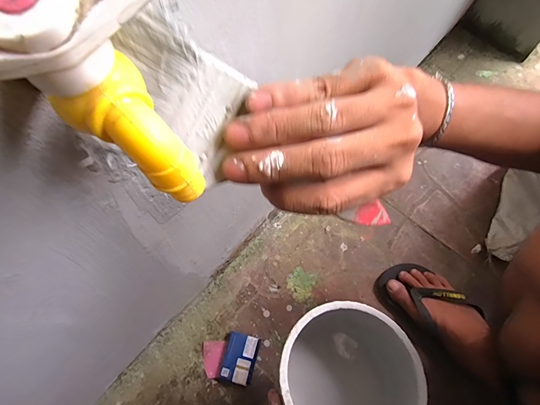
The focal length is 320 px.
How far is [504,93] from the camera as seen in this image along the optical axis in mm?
261

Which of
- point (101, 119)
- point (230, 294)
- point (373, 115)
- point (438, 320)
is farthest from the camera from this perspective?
point (230, 294)

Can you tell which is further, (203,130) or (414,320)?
(414,320)

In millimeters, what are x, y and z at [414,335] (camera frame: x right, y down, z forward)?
(244, 225, 530)

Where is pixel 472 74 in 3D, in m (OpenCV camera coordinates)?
(0.493, -0.311, 0.775)

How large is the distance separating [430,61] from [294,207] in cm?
81.1

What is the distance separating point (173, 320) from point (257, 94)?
51.5cm

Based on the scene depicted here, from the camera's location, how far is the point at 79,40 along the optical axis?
0.087 m

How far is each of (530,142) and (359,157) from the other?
0.698 feet

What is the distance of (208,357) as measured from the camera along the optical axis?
21.23 inches

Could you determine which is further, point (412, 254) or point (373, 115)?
point (412, 254)

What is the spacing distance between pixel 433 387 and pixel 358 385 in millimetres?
237

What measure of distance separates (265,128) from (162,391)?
53.4 cm

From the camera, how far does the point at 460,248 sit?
0.606 m

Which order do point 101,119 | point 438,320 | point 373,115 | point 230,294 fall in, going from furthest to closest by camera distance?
point 230,294 → point 438,320 → point 373,115 → point 101,119

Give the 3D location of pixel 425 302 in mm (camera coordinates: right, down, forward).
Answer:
(261, 167, 525)

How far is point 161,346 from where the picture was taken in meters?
0.549

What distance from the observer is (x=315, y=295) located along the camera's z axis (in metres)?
0.579

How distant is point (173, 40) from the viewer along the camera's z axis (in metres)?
0.144

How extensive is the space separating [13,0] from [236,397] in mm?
568

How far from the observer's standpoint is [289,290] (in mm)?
585

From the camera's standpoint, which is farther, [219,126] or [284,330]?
[284,330]

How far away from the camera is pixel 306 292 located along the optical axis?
58.2 cm
